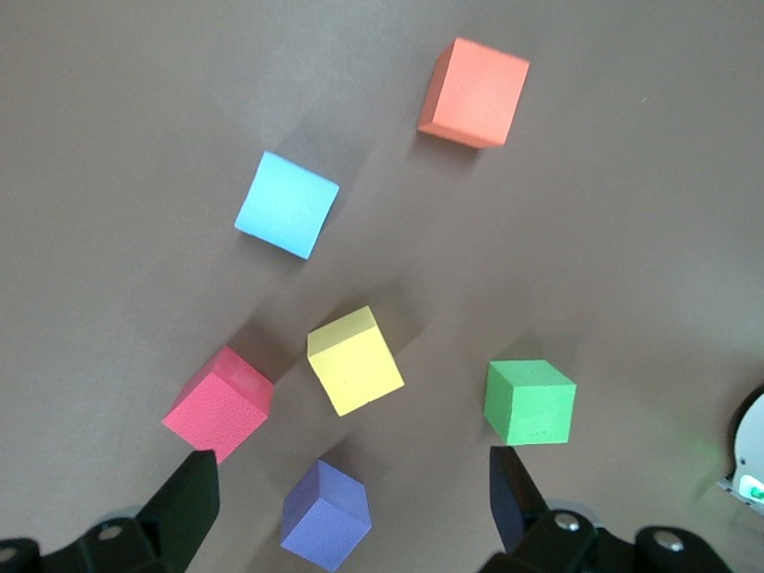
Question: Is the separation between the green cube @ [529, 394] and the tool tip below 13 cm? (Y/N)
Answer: N

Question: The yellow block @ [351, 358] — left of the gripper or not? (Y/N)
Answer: Y

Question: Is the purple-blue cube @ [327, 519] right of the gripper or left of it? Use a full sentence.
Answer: In this image, the purple-blue cube @ [327, 519] sits on the gripper's left.

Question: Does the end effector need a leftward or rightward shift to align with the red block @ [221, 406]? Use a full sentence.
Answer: To bring the tool in line with the red block @ [221, 406], nudge it left.

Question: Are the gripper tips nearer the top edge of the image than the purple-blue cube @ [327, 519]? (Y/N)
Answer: Y.

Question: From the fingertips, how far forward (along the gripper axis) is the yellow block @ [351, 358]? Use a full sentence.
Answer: In the gripper's forward direction, the gap from the tips to the yellow block @ [351, 358] measures 21.5 cm.

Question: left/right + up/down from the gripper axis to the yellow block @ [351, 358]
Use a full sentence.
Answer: The in-plane displacement from the gripper axis to the yellow block @ [351, 358] amounts to 1.4 cm to the left and 2.3 cm down.

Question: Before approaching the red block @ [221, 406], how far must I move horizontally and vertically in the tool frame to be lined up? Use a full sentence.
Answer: Aligning the claw with the red block @ [221, 406] in the end effector's frame takes 11.9 cm to the left and 5.9 cm down.

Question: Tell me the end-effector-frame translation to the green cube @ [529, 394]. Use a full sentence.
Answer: Measured from the fingertips in the end effector's frame, the green cube @ [529, 394] lies 14.3 cm to the right, 6.4 cm down and 24.3 cm forward.

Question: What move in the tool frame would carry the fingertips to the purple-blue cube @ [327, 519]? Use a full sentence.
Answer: The TCP reaches the purple-blue cube @ [327, 519] after a tool-frame translation of 3.8 cm to the left, 17.6 cm down and 23.1 cm forward.

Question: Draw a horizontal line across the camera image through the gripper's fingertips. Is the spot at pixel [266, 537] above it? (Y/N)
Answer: N.

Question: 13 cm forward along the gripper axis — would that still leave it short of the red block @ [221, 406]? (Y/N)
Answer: Y

